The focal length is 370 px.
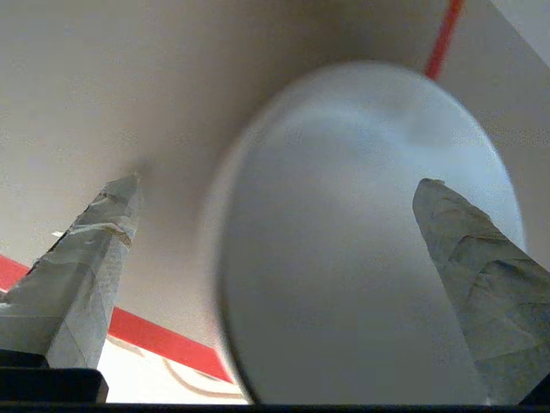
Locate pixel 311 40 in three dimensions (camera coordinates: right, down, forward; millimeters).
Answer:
(16, -75, 172)

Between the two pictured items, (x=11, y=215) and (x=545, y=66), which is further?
(x=545, y=66)

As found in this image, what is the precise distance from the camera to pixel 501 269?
3.56 inches

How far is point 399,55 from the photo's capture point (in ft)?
0.653

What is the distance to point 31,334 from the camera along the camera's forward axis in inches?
2.61

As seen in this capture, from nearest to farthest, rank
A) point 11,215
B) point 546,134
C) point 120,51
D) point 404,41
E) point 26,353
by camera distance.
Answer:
1. point 26,353
2. point 11,215
3. point 120,51
4. point 404,41
5. point 546,134

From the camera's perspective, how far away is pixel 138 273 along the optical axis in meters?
0.131

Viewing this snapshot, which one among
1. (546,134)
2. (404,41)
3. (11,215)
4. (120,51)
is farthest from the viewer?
(546,134)

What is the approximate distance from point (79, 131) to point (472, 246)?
122 mm

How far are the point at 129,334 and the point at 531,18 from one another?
284 millimetres

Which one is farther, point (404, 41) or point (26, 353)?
point (404, 41)

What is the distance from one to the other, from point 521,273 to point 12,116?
0.147m

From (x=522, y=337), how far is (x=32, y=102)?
145 mm

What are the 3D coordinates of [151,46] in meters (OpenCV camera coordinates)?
(-0.046, -0.060, 0.137)

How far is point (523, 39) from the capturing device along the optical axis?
0.250 meters

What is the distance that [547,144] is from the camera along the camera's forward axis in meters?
0.256

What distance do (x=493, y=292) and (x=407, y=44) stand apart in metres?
0.156

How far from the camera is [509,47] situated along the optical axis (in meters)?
0.243

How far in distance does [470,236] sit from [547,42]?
0.734 feet

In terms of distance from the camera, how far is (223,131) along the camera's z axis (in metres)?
0.150

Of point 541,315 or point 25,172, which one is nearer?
point 541,315

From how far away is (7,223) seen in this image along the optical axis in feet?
0.357

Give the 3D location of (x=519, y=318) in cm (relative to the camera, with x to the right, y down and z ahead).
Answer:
(5.1, 2.3, 8.1)
